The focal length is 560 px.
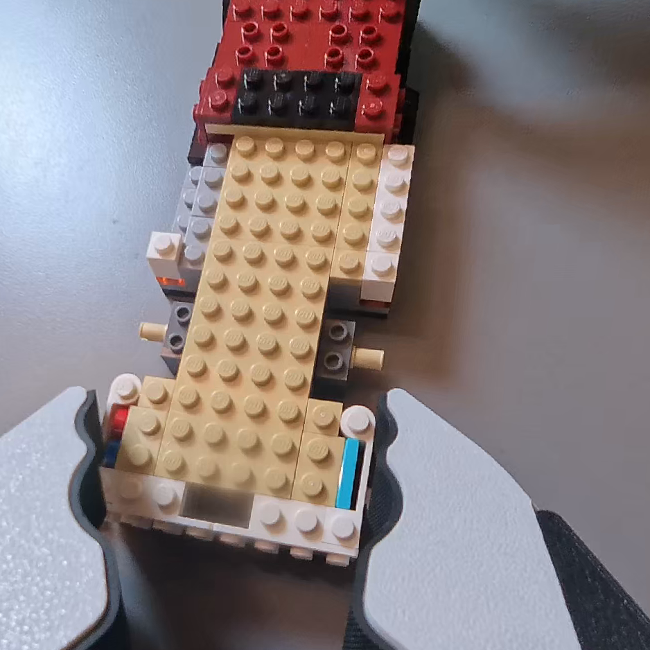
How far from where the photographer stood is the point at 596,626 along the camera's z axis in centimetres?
7.2

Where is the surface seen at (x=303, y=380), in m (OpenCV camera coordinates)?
(-0.006, 0.014, 0.130)

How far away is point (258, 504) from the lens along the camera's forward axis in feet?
0.388

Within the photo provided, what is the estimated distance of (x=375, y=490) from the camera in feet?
0.330

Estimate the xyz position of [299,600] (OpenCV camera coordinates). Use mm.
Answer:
(-6, 67, 126)

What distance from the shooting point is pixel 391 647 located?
2.53 inches

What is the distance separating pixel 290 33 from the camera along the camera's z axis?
6.77 inches

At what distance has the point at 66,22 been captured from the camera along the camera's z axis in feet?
0.699

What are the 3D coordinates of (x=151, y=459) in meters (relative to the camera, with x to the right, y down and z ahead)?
(-0.041, 0.032, 0.122)

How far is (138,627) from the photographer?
0.122 meters

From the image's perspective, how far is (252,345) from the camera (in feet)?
0.448

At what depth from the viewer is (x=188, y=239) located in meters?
0.153
